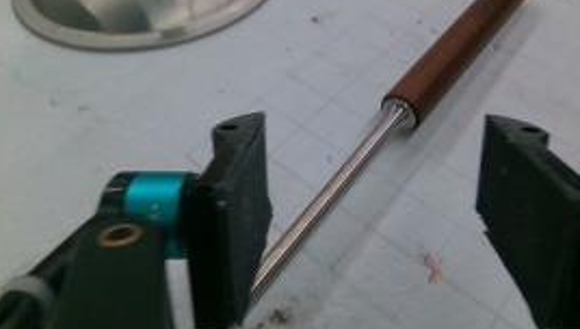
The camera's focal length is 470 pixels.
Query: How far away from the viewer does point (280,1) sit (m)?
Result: It's 0.246m away.
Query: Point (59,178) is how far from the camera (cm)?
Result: The camera is 18.3cm from point (59,178).
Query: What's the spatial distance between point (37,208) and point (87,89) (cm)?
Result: Straight line: 6.1cm.
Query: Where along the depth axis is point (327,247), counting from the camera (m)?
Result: It's about 0.157m away.
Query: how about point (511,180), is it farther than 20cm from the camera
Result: No.
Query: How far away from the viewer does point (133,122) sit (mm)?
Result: Somewhere near 198mm.
